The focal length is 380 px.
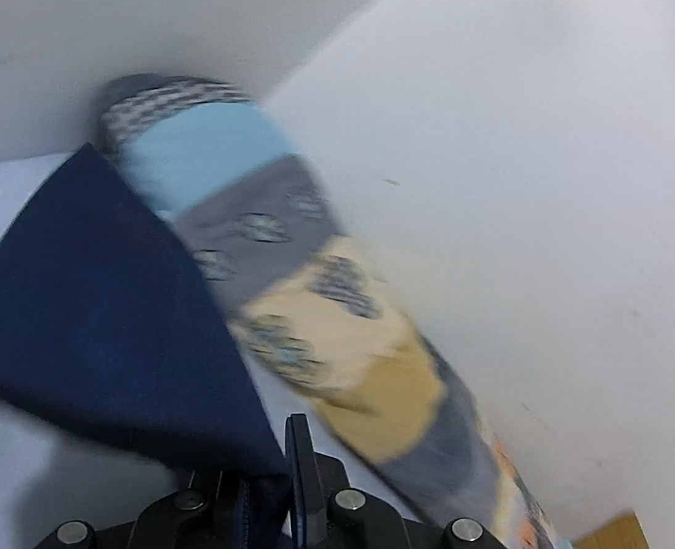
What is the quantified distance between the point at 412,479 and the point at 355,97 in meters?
0.809

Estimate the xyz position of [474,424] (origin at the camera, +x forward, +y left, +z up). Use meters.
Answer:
(0.541, -0.224, -0.224)

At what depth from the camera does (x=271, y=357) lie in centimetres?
44.0

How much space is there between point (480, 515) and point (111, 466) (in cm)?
51.2

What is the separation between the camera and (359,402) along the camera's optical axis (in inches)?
17.77

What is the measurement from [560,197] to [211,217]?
839 mm

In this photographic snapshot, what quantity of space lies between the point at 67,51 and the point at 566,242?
3.495 ft

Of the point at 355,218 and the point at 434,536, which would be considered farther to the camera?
the point at 355,218

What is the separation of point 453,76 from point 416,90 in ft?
0.344

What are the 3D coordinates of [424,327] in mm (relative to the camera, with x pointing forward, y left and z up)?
(958, -226, -129)

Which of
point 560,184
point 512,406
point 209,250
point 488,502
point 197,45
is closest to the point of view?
point 209,250

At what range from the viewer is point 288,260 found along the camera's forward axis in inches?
17.10

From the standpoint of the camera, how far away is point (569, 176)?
819 mm

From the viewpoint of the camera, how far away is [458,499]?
45.5 cm

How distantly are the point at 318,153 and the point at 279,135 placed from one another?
16.59 inches

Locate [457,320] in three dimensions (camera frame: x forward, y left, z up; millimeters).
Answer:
(945, -312, -110)

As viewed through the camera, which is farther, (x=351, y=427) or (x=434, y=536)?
(x=351, y=427)

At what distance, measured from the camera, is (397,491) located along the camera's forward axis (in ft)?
1.501

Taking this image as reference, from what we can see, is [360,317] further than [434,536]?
Yes

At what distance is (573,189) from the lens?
2.708 feet

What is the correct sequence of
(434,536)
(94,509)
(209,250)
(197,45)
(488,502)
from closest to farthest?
(434,536) < (94,509) < (209,250) < (488,502) < (197,45)

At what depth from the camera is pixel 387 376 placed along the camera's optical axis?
17.92 inches

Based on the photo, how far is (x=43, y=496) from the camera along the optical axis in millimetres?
134
